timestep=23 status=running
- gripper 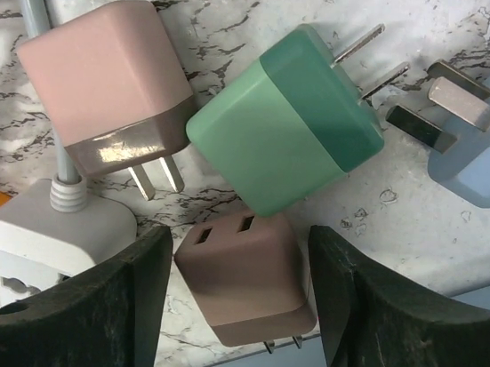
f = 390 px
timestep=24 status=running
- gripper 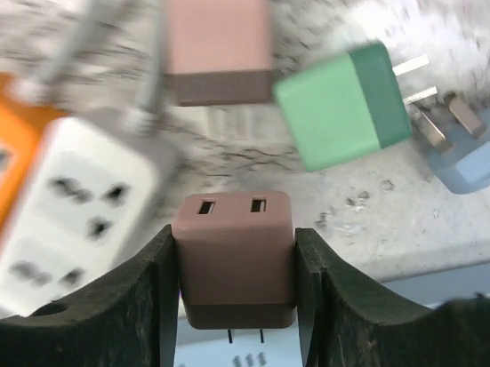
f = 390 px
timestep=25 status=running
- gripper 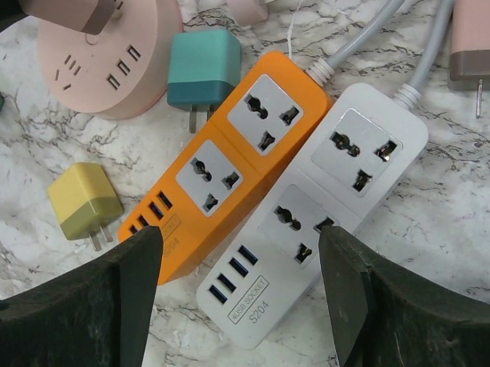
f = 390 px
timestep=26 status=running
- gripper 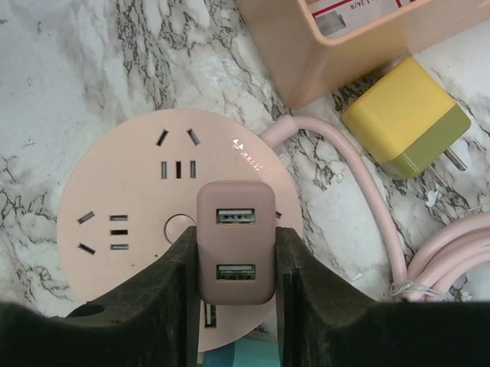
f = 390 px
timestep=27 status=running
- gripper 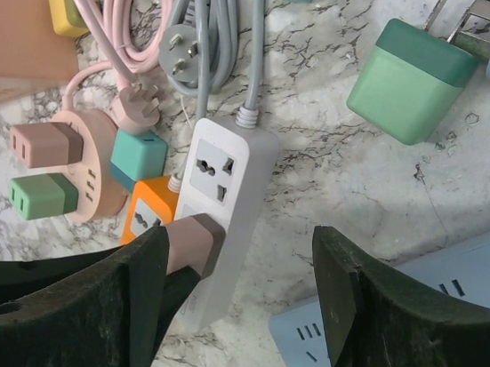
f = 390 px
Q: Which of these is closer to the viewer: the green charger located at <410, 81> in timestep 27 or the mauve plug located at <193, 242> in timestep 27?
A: green charger
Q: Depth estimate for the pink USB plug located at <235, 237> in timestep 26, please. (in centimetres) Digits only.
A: 12.3
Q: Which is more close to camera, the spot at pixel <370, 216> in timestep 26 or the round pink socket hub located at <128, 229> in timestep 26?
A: round pink socket hub located at <128, 229> in timestep 26
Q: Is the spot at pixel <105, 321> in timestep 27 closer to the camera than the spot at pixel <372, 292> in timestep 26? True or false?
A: True
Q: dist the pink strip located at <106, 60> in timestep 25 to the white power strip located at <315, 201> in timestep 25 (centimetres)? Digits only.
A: 17.0
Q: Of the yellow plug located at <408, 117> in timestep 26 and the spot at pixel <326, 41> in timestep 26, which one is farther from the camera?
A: yellow plug located at <408, 117> in timestep 26
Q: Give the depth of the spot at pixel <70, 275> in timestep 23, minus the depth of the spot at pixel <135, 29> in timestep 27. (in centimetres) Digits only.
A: -18.0
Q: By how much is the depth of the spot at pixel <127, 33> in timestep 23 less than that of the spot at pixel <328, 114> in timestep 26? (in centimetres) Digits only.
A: 9.4
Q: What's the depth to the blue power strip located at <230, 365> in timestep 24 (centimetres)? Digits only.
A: 19.1
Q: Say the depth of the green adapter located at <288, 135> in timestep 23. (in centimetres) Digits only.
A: 10.7
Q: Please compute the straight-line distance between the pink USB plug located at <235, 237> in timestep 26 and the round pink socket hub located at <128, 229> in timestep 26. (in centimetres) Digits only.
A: 6.6
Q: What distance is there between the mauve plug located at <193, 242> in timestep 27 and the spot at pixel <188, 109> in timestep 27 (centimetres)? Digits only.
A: 11.2
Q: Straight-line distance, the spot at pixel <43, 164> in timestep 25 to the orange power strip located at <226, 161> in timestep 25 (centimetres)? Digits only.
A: 18.9
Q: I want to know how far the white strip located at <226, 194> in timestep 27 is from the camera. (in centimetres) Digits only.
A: 24.4
